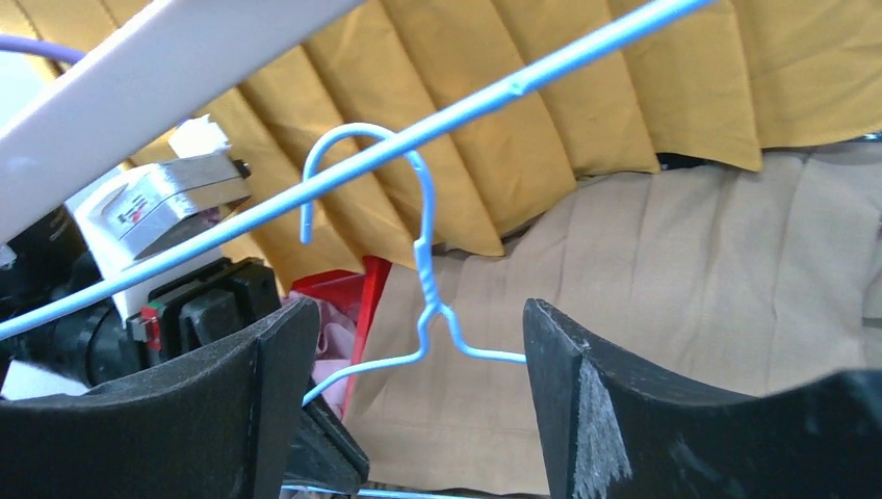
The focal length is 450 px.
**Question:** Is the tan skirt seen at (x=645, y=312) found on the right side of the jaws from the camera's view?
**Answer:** yes

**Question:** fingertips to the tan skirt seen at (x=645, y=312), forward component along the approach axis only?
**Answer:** 9.1 centimeters

